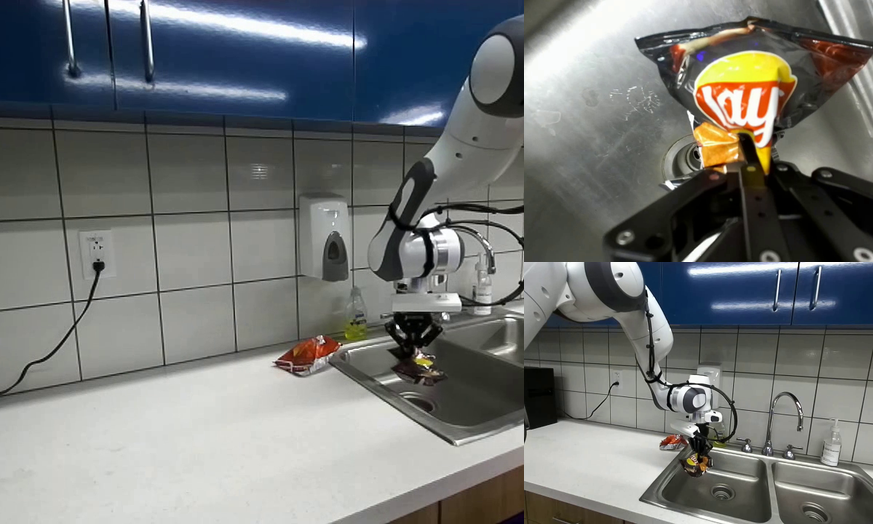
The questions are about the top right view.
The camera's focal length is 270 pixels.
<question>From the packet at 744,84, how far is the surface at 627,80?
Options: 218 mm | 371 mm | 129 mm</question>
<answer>218 mm</answer>
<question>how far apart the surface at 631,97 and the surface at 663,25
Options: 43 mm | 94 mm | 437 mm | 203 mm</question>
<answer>94 mm</answer>
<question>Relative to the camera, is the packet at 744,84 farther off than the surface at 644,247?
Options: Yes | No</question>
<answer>Yes</answer>
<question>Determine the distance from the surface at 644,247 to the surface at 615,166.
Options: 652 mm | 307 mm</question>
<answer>307 mm</answer>
